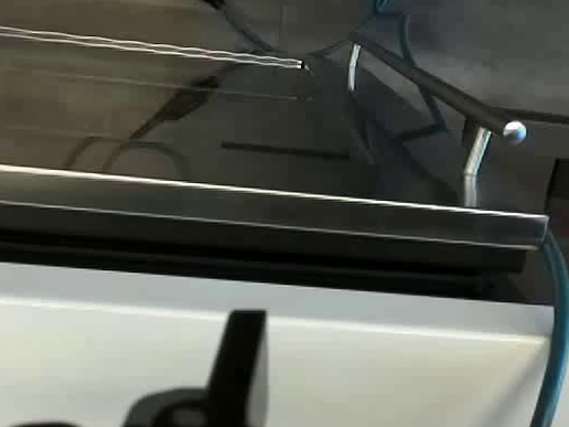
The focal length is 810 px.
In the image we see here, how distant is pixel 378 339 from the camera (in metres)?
0.356

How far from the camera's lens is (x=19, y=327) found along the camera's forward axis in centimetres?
34.7

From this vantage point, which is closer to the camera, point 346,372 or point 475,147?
point 346,372

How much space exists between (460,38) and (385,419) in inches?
36.04

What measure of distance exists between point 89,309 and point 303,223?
0.111 metres

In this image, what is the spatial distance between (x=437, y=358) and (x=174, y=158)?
0.582 ft

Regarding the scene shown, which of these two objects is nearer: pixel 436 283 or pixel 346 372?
pixel 346 372

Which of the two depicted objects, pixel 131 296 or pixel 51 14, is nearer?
pixel 131 296

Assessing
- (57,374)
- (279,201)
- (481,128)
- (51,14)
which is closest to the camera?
(57,374)

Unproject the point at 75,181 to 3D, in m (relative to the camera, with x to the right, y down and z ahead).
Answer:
(-0.096, -0.014, 0.383)

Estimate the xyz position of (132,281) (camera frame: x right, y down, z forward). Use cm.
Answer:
(-6.8, 3.1, 36.7)

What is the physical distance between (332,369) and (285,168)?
0.132 meters

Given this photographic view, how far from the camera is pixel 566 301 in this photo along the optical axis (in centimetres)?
36.5

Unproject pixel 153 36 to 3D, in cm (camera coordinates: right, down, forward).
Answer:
(-18.1, -24.5, 115.5)

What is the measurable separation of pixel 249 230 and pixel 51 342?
10.8 centimetres

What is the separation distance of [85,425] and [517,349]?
0.197 m

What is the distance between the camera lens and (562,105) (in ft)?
4.026

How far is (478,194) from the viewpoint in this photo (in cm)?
43.3

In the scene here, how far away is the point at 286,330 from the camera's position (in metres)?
0.354

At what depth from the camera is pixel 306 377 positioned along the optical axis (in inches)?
14.15

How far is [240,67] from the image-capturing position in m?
1.000

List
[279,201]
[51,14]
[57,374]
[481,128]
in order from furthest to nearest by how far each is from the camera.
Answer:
[51,14] → [481,128] → [279,201] → [57,374]

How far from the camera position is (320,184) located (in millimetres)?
420
